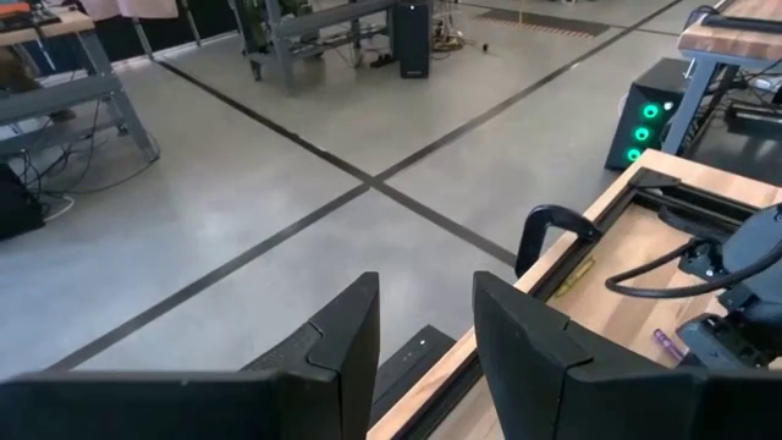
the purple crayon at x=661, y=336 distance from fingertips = 44.9 centimeters
